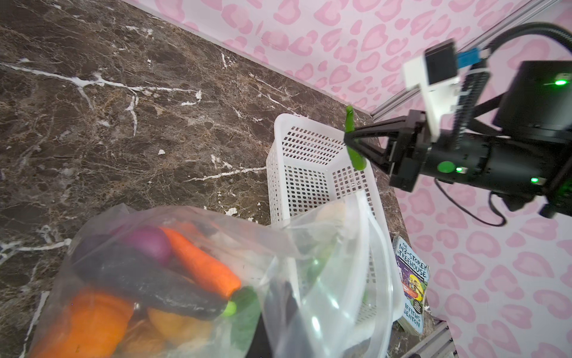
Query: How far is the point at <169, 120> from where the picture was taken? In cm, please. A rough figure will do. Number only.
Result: 36
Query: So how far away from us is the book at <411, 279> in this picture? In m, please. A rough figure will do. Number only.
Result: 0.56
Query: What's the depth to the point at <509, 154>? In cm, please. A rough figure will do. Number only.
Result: 21
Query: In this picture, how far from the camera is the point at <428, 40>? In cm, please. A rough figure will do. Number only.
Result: 59
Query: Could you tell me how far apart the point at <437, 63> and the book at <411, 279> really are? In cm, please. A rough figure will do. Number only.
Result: 56
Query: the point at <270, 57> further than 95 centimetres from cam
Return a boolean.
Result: false
